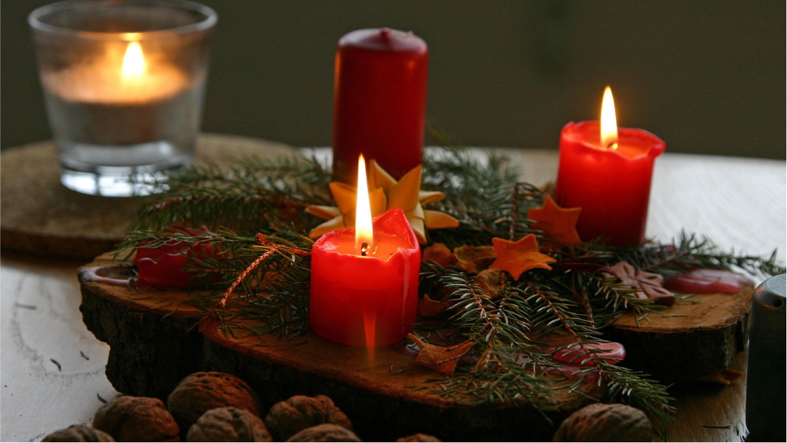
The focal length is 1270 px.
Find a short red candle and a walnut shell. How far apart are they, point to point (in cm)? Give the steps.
Short red candle: pixel (379, 101), depth ~ 64.9 cm
Walnut shell: pixel (210, 396), depth ~ 52.3 cm
Difference in the image plane ~ 15.1 cm
Depth difference = 64.9 - 52.3 = 12.6 cm
Distance = sqrt(difference in the image plane**2 + depth difference**2) = sqrt(15.1**2 + 12.6**2) = 19.7 cm
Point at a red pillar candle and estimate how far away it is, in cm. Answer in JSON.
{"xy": [607, 179], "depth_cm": 63.7}
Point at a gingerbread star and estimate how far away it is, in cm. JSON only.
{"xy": [642, 282], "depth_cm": 61.0}
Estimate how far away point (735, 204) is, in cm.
81.8
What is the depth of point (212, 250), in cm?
58.4
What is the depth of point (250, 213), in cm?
66.6
